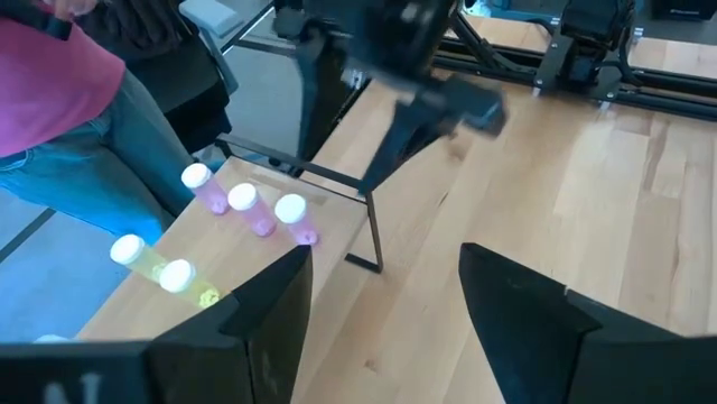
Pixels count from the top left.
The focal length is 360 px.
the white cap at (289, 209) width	1 in
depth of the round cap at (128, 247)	13 in
